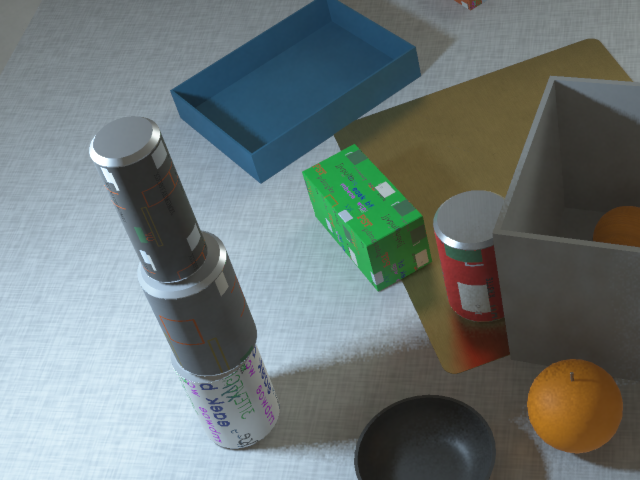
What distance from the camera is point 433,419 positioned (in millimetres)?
1026

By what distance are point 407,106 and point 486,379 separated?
0.401 meters

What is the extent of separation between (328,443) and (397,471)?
0.073 meters

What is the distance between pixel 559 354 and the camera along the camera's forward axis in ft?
3.407

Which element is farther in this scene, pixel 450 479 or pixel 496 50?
pixel 496 50

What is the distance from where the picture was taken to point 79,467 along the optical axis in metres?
1.090

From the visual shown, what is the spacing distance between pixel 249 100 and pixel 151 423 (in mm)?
462

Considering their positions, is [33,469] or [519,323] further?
[33,469]

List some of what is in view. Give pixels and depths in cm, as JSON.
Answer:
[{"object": "can", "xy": [204, 314], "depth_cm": 92.9}]

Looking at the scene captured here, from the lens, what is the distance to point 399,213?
113.3cm

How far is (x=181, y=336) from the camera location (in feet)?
3.111

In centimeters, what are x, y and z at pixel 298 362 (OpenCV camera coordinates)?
(-2.1, 11.8, 112.1)

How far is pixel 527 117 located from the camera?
128.9 cm

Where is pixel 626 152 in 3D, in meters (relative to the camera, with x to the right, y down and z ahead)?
(0.288, -0.082, 1.097)

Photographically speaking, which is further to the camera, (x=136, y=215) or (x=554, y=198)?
(x=554, y=198)

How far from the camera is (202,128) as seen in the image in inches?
53.85

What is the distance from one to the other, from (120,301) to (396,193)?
315mm

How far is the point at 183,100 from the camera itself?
1369 mm
